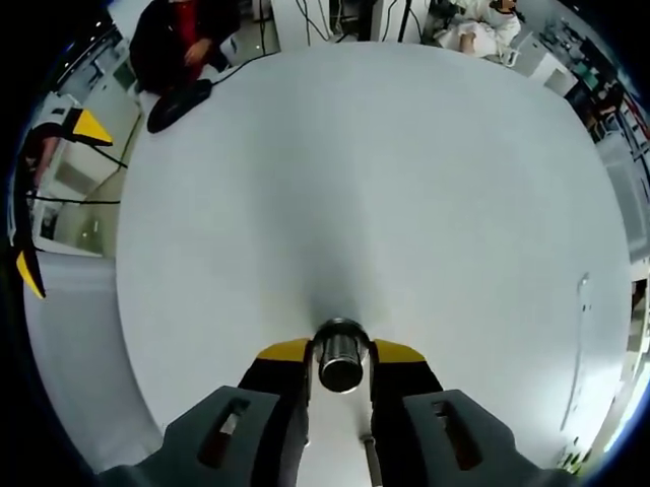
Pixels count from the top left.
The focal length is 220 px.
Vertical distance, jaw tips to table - 18 mm
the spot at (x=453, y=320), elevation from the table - 0 mm
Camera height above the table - 153 mm
